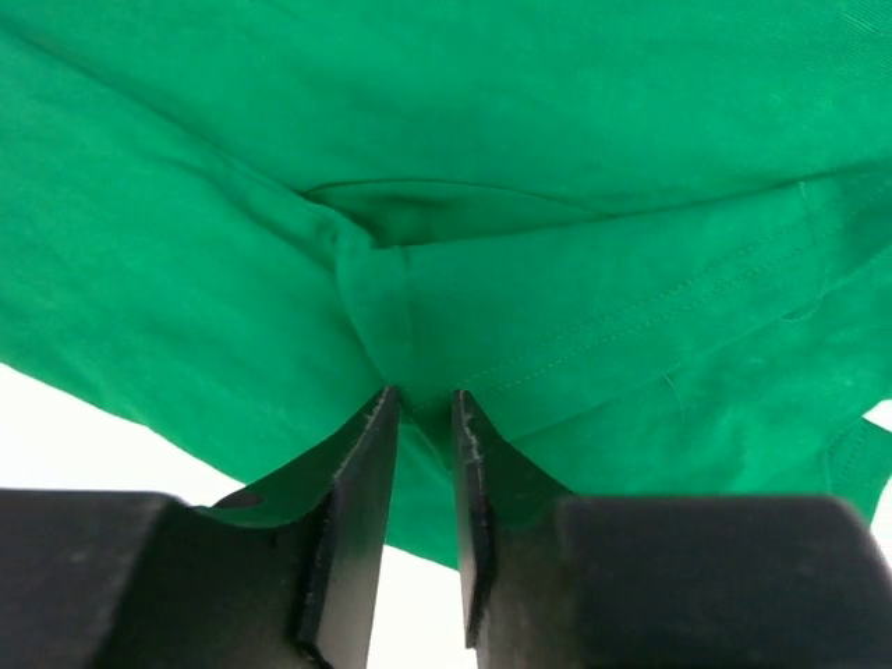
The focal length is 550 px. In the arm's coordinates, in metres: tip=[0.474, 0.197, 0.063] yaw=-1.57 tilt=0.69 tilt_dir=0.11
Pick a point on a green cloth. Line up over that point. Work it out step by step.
Green cloth: pixel (602, 216)
Where the gripper would land: (433, 380)
Gap right in the image ~ 0.052 m
Gap up in the image ~ 0.051 m
Image right, in the arm's axes = (cos(yaw), sin(yaw)) = (cos(-1.57), sin(-1.57)) = (0.001, -1.000)
Image up, in the arm's axes = (-sin(yaw), cos(yaw)) = (1.000, 0.001)
Move = gap right * image right + gap up * image up = 0.052 * (0.001, -1.000) + 0.051 * (1.000, 0.001) = (0.051, -0.052) m
Goal = tip + move = (0.474, 0.197) + (0.051, -0.052) = (0.525, 0.145) m
Distance to move = sqrt(0.051**2 + (-0.052)**2) = 0.073 m
Already lined up (within 0.02 m)? 0.073 >= 0.02, so no
